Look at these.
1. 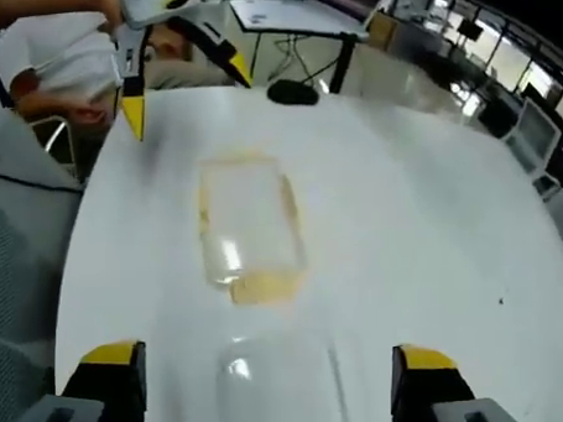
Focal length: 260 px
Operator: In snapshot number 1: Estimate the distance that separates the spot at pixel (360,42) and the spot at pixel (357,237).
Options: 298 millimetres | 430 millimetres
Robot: 430 millimetres
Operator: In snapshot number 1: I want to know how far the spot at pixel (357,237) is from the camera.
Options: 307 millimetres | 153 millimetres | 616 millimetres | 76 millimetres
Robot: 307 millimetres
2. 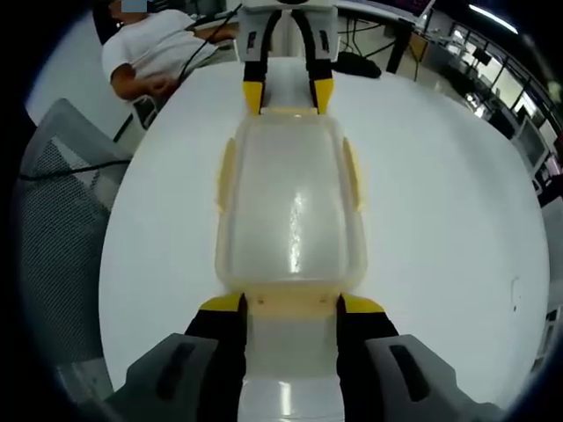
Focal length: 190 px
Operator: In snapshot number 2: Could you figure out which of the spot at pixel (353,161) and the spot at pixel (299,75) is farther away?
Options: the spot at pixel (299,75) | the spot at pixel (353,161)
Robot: the spot at pixel (299,75)
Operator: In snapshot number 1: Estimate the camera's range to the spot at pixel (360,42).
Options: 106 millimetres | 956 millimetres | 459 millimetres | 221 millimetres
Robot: 459 millimetres
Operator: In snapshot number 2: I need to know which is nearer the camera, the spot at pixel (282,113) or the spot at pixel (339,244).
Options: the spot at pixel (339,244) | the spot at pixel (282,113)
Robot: the spot at pixel (339,244)
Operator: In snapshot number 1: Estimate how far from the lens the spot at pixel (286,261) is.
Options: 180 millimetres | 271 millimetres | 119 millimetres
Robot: 271 millimetres
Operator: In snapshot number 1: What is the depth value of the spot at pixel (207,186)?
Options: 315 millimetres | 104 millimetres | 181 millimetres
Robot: 315 millimetres
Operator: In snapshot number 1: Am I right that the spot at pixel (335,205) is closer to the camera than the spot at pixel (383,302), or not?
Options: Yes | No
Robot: No
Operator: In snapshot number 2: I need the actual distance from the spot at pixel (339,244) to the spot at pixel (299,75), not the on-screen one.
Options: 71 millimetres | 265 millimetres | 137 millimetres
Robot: 265 millimetres
